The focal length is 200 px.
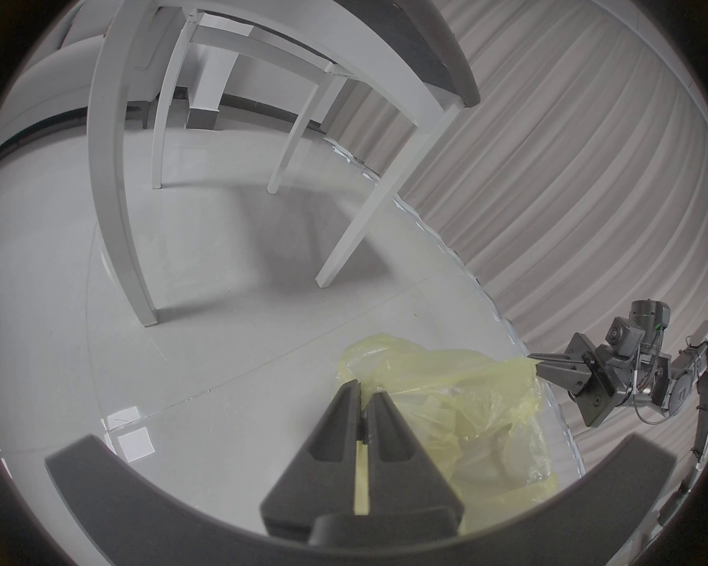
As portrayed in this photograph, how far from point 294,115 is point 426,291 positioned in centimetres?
195.3

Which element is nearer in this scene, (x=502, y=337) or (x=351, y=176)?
(x=502, y=337)

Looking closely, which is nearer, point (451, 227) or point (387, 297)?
point (387, 297)

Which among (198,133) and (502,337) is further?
(502,337)

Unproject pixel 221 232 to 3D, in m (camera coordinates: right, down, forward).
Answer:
(-0.292, -0.111, 0.377)

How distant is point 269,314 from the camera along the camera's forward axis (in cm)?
33.3

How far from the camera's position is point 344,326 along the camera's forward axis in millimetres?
408

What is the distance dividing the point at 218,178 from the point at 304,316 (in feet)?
1.637

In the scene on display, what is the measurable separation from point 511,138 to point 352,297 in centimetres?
135.3

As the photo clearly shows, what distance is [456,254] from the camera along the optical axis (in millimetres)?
1229

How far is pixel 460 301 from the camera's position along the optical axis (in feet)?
2.780

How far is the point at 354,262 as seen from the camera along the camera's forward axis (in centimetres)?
56.9

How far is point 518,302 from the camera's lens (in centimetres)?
98.4

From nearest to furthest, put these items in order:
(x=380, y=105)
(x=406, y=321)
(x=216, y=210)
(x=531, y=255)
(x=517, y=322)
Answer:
(x=216, y=210) → (x=406, y=321) → (x=531, y=255) → (x=517, y=322) → (x=380, y=105)

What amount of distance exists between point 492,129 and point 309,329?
1.481 meters

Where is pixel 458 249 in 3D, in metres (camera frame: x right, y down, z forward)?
(0.692, -0.225, 1.206)

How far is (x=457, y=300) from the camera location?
0.823 m

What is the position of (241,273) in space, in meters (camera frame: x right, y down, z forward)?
(-0.216, -0.018, 0.349)

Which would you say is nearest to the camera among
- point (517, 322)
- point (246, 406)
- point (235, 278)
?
point (246, 406)

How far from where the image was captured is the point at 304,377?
29.7cm

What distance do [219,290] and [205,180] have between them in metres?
0.386

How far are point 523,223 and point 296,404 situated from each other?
135.3cm

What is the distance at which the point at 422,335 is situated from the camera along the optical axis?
1.738 ft
